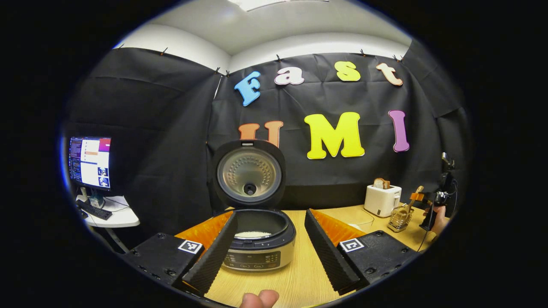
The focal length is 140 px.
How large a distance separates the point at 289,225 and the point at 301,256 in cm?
15.2

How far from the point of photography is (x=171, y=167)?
2.406 ft

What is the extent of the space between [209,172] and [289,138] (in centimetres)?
66.6

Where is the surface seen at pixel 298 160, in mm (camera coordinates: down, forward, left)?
(30, 772, -144)

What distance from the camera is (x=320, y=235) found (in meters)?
0.086

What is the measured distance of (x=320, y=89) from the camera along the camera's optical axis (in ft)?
2.447

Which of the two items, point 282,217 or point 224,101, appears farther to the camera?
point 224,101

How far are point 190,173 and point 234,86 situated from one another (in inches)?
35.11

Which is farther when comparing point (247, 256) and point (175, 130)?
point (175, 130)

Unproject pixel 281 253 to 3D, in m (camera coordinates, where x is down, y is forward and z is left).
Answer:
(0.218, 0.201, -0.017)

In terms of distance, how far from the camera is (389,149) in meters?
0.570

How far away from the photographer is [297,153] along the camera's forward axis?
0.778m

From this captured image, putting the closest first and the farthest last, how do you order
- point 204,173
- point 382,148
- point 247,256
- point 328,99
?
point 247,256 → point 382,148 → point 328,99 → point 204,173

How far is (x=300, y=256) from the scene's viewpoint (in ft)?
0.959

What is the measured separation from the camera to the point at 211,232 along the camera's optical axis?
9.1 cm

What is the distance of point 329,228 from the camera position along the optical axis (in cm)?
9.6

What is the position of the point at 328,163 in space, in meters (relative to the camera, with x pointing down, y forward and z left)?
(0.050, 0.715, -0.307)

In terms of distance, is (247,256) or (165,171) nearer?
(247,256)

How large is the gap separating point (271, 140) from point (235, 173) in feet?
1.609

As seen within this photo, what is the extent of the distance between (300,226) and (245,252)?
412 mm

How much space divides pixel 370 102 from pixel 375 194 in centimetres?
60.8

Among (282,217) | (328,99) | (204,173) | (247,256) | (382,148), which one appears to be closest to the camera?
(247,256)

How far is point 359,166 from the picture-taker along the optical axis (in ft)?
2.107
